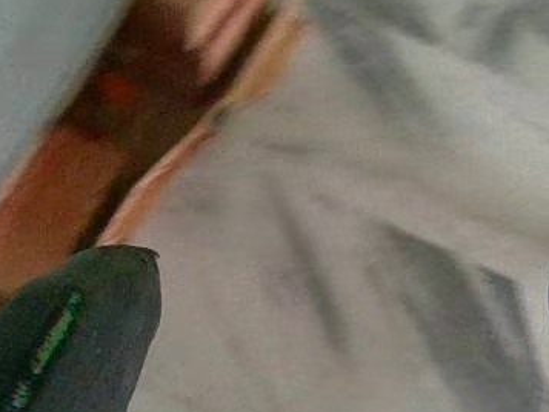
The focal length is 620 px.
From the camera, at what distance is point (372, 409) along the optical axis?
2.397 feet

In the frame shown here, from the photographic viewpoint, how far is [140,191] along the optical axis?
739mm

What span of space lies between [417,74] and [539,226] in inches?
11.28

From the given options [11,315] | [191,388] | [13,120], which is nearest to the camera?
[11,315]

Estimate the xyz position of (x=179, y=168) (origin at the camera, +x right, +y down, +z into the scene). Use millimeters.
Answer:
(-125, -50, 840)

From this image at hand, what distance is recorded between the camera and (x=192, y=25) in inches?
28.63

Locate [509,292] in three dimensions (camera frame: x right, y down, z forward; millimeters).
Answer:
(316, 116, 818)

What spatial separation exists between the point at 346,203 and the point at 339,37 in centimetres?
27.1

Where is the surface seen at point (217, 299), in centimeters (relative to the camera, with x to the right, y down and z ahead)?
(-6.9, 11.5, 77.3)

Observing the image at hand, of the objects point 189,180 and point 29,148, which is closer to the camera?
point 29,148

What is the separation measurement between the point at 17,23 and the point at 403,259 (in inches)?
21.10

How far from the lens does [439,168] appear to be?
88.0 cm

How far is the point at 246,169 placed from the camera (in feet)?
2.804

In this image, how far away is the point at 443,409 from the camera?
0.739 m

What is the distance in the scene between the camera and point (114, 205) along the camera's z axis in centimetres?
75.9

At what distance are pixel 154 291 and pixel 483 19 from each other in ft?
3.319

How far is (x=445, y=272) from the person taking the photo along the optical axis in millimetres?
821

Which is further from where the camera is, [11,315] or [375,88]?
[375,88]

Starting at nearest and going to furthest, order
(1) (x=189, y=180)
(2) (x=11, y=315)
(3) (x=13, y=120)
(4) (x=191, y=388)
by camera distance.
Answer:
(2) (x=11, y=315) → (3) (x=13, y=120) → (4) (x=191, y=388) → (1) (x=189, y=180)

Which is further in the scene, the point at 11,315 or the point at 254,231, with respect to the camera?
the point at 254,231

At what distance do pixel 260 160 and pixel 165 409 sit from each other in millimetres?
348

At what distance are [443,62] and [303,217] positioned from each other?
0.343 m

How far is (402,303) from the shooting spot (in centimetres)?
79.6
